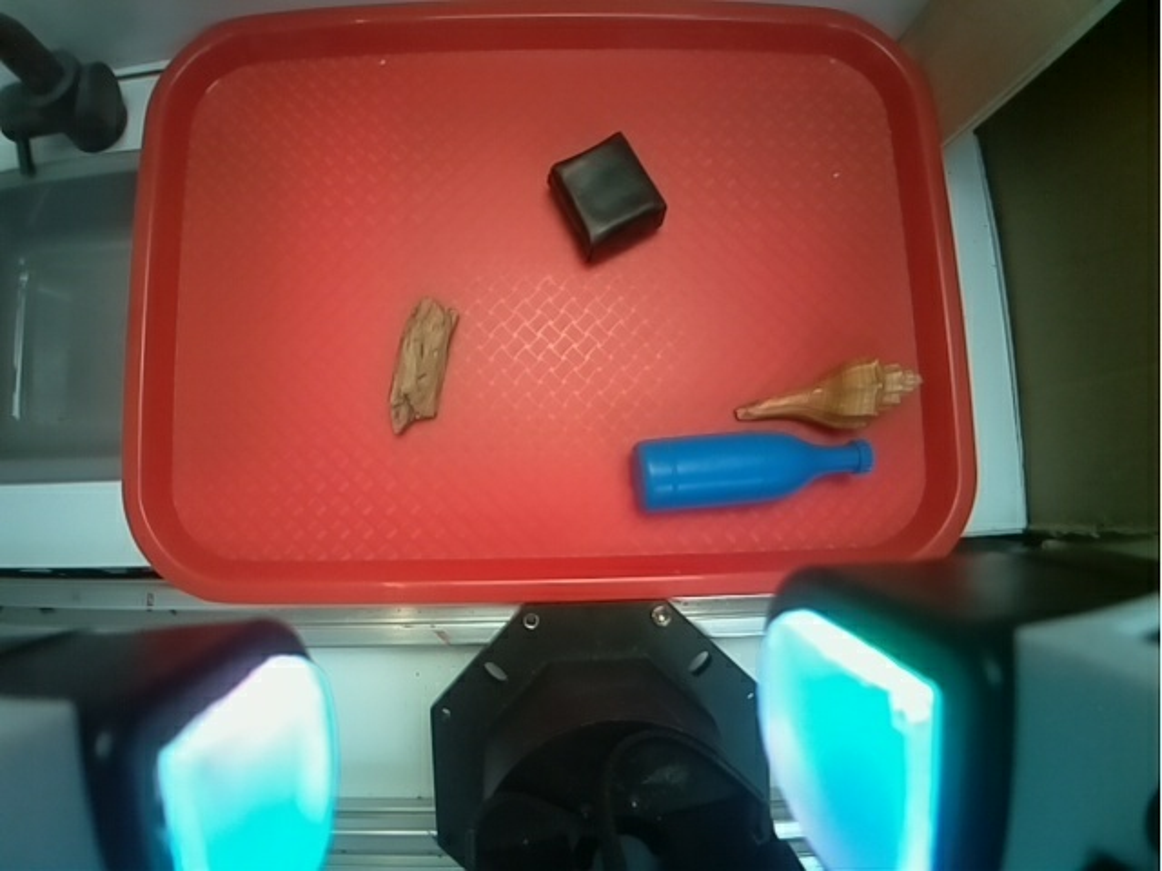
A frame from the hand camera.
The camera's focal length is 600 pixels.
Question: If the arms must not cross, with one working from the image's left and the other from its right, which object goes to the right arm, the brown spiral seashell or the black rounded block near (x=610, y=193)?
Answer: the brown spiral seashell

Question: In OpenGL-style texture coordinates with v = 0 at the bottom of the image, which has the greater v, the brown spiral seashell or the black rounded block near (x=610, y=193)?
Answer: the black rounded block

Question: Would a person facing the camera see the black rounded block near (x=610, y=193) to the left of the brown spiral seashell?
Answer: no

